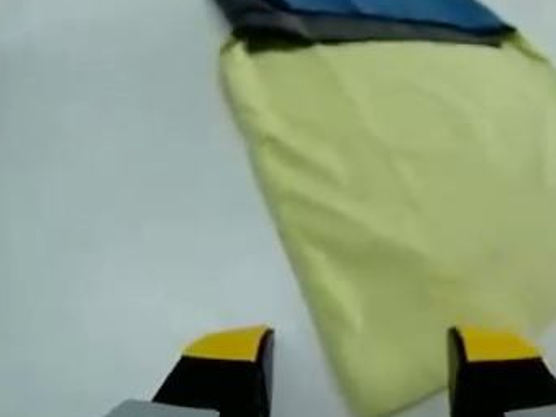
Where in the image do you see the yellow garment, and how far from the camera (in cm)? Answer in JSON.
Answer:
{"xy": [432, 176], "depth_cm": 19.5}

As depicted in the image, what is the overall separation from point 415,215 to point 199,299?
12.0cm

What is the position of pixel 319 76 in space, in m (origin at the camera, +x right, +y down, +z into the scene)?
(0.028, -0.096, 0.241)

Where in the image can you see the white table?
(40, 191)

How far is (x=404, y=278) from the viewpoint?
0.159m

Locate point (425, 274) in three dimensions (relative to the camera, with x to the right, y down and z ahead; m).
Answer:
(0.072, 0.034, 0.160)

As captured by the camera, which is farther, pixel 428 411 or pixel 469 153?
pixel 469 153

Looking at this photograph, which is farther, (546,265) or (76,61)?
(76,61)

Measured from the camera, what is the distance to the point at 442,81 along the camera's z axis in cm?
25.4

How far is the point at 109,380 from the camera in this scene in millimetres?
127

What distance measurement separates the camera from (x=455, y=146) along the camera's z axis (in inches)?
8.30

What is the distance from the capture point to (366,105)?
227 millimetres

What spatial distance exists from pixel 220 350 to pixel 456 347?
2.70 inches

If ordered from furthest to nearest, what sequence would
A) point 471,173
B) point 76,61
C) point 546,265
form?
point 76,61, point 471,173, point 546,265

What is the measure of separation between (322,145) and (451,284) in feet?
0.356

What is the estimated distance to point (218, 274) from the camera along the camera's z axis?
15.8cm

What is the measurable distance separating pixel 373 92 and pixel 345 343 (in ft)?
0.577

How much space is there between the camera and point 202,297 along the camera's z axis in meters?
0.152

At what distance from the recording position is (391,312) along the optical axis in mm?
149
